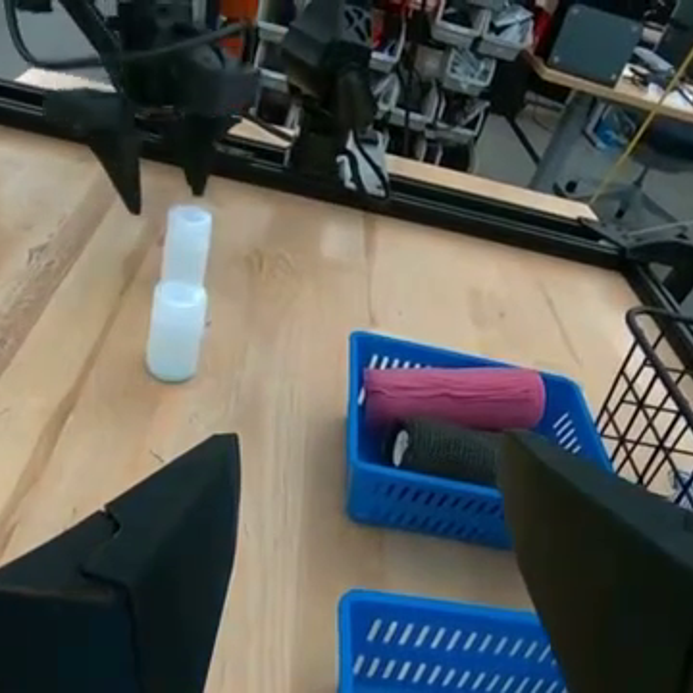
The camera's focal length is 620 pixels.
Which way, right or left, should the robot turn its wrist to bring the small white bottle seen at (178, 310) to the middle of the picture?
left
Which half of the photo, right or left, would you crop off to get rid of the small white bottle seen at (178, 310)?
left
